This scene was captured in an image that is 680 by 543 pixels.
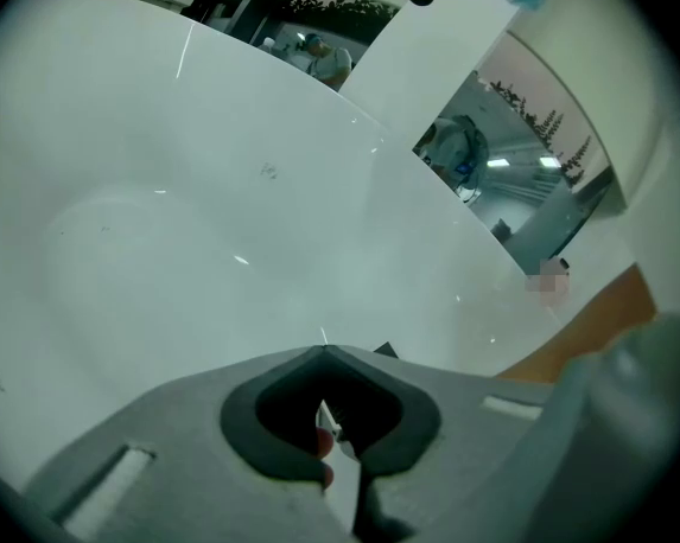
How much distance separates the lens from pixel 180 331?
27.7 centimetres

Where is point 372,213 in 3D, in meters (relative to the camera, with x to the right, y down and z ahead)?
(0.065, -0.115, 0.348)

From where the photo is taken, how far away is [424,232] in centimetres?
33.8

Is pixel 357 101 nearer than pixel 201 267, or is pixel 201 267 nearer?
pixel 357 101

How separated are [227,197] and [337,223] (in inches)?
11.11

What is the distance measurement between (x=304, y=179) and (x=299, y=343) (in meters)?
0.365

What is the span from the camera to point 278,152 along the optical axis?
0.320 meters

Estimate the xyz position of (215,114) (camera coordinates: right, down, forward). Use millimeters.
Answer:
(-295, -380, 283)

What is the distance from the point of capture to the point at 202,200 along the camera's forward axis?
37.5 cm

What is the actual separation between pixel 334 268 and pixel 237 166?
1.085 ft

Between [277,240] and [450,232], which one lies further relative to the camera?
[277,240]

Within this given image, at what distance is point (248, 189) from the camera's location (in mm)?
358

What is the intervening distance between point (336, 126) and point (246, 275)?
38.3 cm

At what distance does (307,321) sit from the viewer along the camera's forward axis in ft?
1.375

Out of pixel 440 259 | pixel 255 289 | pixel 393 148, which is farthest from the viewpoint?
pixel 255 289

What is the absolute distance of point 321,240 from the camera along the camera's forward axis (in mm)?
387

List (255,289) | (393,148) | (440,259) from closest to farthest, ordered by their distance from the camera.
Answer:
1. (393,148)
2. (440,259)
3. (255,289)

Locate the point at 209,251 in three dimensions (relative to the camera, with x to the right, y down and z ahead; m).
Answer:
(-0.315, -0.045, 0.370)

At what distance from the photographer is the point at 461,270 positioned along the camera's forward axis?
33.5 centimetres

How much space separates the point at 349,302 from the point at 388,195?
25.1cm

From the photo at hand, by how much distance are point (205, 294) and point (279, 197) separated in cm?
27.1

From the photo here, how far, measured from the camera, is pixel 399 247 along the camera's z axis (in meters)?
0.361
